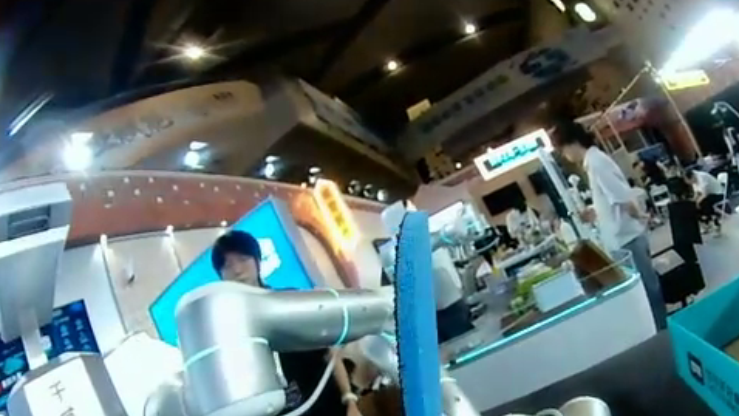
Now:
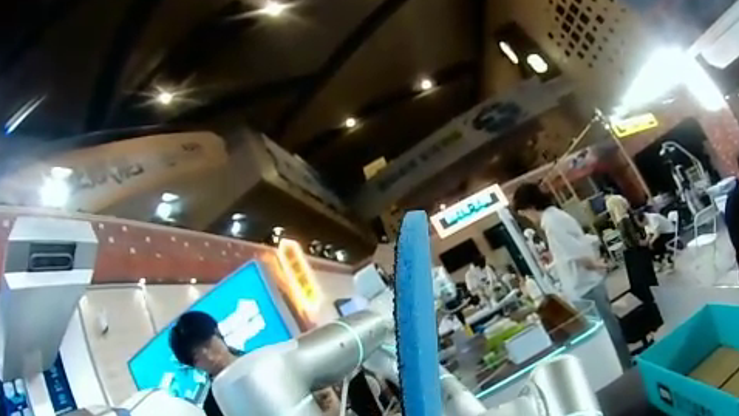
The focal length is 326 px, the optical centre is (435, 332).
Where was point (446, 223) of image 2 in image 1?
[490, 165]
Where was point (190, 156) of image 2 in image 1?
[224, 105]
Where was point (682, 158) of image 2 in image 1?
[734, 121]
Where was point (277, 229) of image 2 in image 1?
[314, 170]
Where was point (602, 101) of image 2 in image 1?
[652, 54]
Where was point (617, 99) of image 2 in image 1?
[668, 54]
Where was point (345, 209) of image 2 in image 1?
[387, 150]
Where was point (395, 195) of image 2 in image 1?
[439, 137]
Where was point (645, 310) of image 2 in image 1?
[687, 269]
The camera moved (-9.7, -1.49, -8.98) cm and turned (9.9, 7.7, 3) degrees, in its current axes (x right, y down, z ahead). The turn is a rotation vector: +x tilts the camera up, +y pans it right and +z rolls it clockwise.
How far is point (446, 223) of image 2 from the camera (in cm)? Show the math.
Match in image 1: (490, 165)
Lens distortion: too large to triangulate
Estimated depth ≈ 648.4 cm
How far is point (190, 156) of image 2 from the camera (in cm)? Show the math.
Match in image 1: (224, 105)
Lens distortion: too large to triangulate
Estimated depth ≈ 285.3 cm
